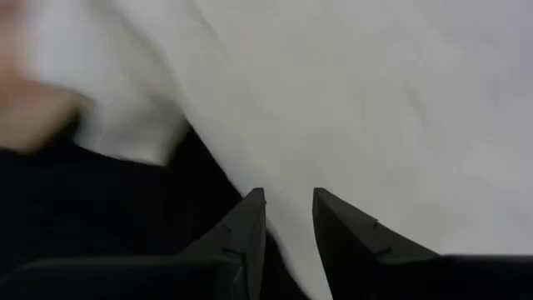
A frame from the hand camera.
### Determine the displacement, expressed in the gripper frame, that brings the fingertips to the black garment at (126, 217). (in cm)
left: 11.3 cm, down: 5.4 cm and forward: 6.7 cm

